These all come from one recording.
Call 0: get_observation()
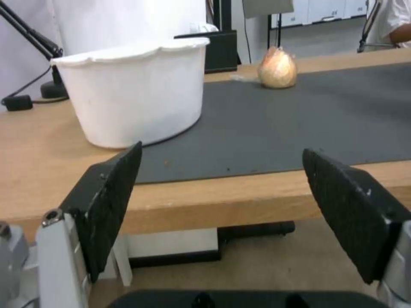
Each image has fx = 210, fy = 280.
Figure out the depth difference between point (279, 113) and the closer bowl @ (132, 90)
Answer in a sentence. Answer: With the bowl @ (132, 90) set to zero depth, point (279, 113) sits at 0.094 m.
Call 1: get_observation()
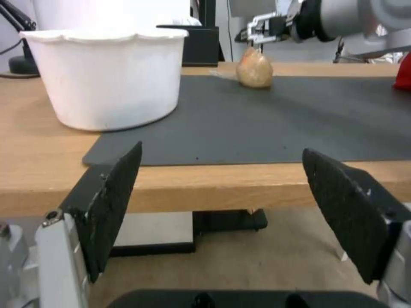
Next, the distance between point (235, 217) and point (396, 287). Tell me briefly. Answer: The Euclidean distance from point (235, 217) to point (396, 287) measures 1.263 m.
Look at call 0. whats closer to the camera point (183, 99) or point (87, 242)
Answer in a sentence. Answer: Between point (87, 242) and point (183, 99), the nearer to the camera turns out to be point (87, 242).
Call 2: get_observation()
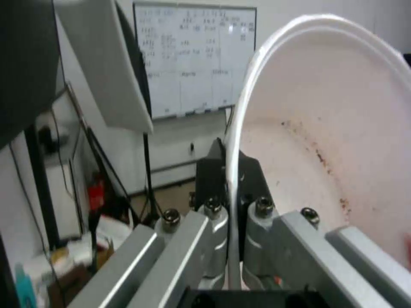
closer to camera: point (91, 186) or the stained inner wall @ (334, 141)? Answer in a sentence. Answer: Between the stained inner wall @ (334, 141) and point (91, 186), the nearer to the camera turns out to be the stained inner wall @ (334, 141).
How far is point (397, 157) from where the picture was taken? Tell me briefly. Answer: The camera sees point (397, 157) at a depth of 0.197 m.
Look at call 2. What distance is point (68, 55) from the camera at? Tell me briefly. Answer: Looking through the camera, point (68, 55) is about 2.173 m away.
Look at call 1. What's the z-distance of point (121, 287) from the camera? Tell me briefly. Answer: The range from the camera to point (121, 287) is 1.002 m.
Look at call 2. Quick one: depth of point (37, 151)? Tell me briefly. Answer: Looking through the camera, point (37, 151) is about 0.936 m away.
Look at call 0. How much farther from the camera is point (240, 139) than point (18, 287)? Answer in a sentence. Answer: From the viewpoint, point (240, 139) is farther than point (18, 287) by approximately 0.214 m.
